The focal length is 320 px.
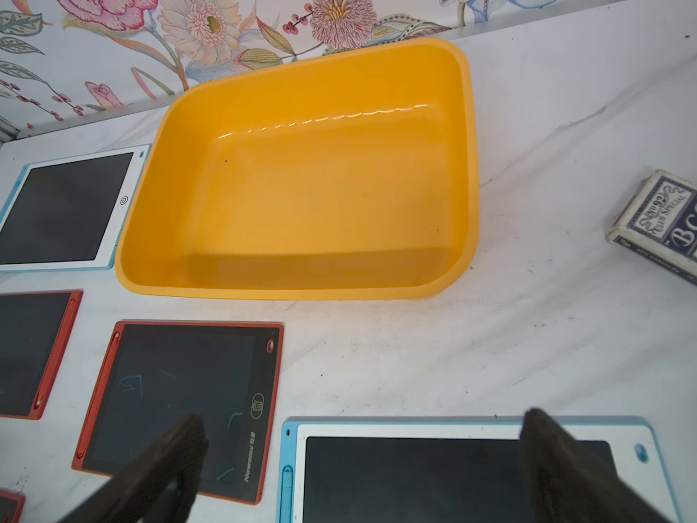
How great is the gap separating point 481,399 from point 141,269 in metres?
0.35

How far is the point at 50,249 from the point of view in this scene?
46.9 centimetres

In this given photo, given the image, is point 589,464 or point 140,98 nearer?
point 589,464

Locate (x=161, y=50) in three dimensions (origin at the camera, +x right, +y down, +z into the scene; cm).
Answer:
(-28.1, -29.6, 48.0)

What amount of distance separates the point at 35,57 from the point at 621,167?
0.81 m

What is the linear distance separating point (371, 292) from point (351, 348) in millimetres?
85

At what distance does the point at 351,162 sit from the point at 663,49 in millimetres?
335

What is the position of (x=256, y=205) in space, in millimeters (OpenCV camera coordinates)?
(-110, -62, 381)

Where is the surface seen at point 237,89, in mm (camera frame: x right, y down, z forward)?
(-132, -192, 380)

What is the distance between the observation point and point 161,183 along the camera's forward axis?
36.8cm

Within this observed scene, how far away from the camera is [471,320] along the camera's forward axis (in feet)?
0.91

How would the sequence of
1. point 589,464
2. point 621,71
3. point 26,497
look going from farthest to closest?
point 26,497
point 621,71
point 589,464

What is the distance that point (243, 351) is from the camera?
1.070 feet

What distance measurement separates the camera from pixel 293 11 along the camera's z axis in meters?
0.42

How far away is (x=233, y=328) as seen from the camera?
33.8 centimetres

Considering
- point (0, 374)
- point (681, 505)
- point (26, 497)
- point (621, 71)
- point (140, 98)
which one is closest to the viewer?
point (681, 505)

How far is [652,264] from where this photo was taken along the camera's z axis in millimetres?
251

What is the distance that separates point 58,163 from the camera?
0.54 meters

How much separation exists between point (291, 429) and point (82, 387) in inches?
10.54

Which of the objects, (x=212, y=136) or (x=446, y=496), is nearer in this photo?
(x=446, y=496)

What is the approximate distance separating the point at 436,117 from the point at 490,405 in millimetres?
275

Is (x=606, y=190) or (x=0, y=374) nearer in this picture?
(x=606, y=190)

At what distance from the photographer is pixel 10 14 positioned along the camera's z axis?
17.73 inches
